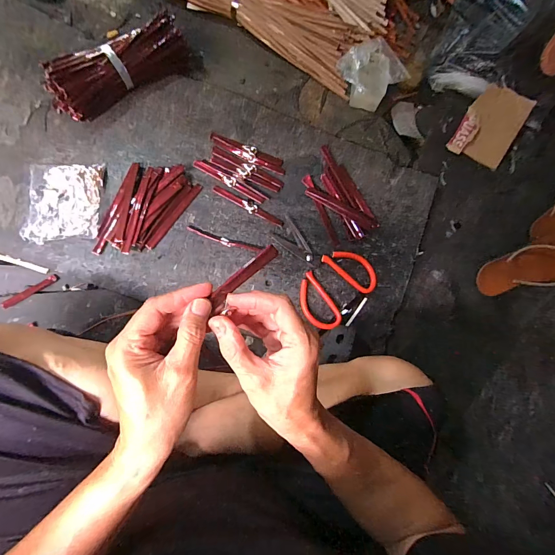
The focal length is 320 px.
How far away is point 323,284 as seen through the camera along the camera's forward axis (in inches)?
23.30

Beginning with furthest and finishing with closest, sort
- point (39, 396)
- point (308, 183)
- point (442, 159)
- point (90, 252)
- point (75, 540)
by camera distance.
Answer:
point (442, 159), point (308, 183), point (90, 252), point (39, 396), point (75, 540)

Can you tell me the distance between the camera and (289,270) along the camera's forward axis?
588 mm

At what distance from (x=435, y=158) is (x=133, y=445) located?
743mm

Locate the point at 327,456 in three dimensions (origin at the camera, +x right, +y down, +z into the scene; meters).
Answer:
(0.048, 0.170, 0.304)

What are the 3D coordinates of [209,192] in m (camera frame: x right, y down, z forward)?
(-0.125, -0.156, 0.587)

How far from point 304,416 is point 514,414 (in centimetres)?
58.3

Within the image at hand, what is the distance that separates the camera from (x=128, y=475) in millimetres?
242

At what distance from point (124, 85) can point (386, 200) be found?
524mm

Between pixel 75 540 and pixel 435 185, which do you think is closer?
pixel 75 540

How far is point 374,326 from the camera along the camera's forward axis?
0.606m

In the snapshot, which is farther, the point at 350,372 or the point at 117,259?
the point at 117,259

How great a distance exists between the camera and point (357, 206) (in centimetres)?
60.7

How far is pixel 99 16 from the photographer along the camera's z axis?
629mm

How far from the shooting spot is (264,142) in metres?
0.607

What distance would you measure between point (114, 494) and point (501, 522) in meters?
0.706

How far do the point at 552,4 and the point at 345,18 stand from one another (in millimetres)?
391

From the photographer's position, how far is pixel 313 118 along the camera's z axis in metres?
0.640

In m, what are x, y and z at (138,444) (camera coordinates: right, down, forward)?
(-0.105, 0.126, 0.241)

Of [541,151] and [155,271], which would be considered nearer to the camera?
[155,271]

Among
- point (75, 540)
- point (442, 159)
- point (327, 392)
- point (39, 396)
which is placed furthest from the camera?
point (442, 159)

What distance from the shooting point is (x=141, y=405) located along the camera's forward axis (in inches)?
9.34

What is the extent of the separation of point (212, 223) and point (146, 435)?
1.325 feet
